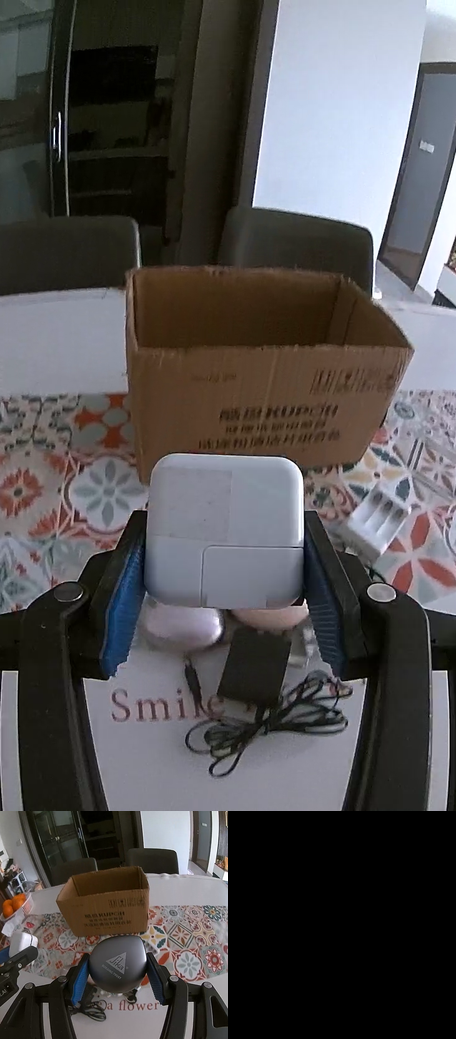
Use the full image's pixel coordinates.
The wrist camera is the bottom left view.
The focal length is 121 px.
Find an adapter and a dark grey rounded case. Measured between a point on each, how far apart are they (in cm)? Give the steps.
Adapter: at (22, 940), depth ≈ 11.5 cm
Dark grey rounded case: at (117, 964), depth ≈ 9.6 cm
Offset in the image plane ≈ 12.0 cm
Depth offset = 11.5 - 9.6 = 1.9 cm
Total distance = √(offset in the image plane² + depth offset²) = √(12.0² + 1.9²) = 12.1 cm
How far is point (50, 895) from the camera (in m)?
0.629
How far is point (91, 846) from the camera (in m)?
2.779
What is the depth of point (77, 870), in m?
0.699
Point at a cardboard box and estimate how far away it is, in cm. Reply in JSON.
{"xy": [104, 909], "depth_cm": 28.2}
